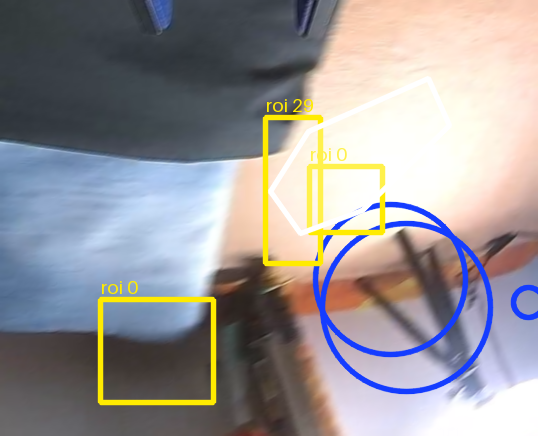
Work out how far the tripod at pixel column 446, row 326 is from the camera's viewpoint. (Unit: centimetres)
approximately 44.1 centimeters
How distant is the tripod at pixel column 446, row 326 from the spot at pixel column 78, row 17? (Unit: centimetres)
approximately 43.8 centimeters
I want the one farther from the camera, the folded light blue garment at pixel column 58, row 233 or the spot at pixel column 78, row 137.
the folded light blue garment at pixel column 58, row 233
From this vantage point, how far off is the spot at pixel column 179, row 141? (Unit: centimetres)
approximately 23.5 centimeters
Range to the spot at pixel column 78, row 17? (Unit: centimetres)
approximately 17.7 centimeters
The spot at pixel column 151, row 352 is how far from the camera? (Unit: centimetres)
approximately 43.6 centimeters
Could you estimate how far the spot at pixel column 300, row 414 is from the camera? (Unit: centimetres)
approximately 37.6 centimeters
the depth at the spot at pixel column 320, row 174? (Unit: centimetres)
approximately 38.0 centimeters
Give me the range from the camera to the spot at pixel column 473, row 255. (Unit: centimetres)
approximately 60.4 centimeters
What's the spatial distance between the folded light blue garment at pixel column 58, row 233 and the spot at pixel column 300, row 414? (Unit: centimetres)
approximately 25.8 centimeters
